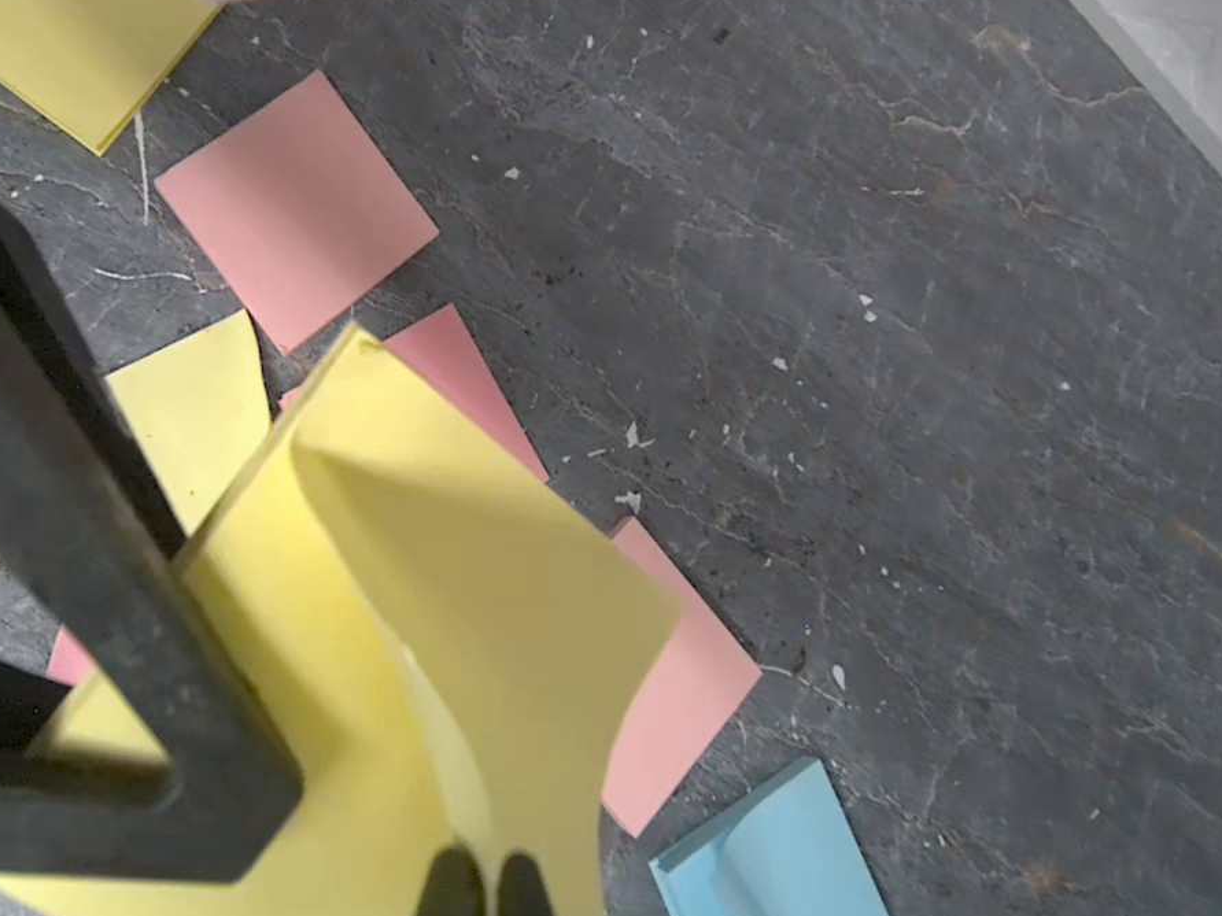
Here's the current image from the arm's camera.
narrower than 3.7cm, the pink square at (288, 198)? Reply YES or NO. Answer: NO
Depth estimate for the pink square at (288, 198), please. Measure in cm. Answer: 34.5cm or so.
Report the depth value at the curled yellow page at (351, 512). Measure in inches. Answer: 4.5in or so.
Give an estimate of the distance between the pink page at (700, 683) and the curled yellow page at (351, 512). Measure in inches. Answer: About 10.8in, straight-line.
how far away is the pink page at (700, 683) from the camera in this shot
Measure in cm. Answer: 35.3cm, roughly.
